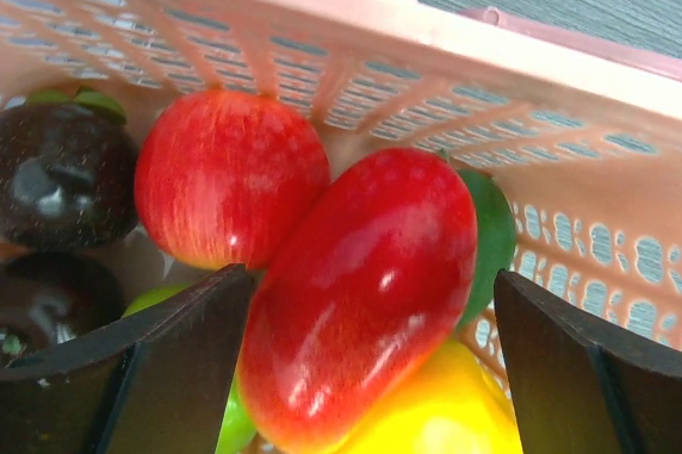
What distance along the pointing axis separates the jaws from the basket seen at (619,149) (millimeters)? Around 19 millimeters
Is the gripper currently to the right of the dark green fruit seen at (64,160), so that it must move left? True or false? True
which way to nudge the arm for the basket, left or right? Right
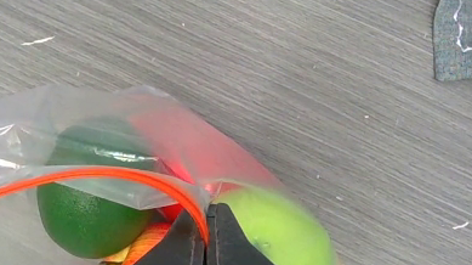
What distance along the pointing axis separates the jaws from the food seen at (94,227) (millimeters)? Around 46 millimeters
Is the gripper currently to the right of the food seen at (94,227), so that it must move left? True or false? True
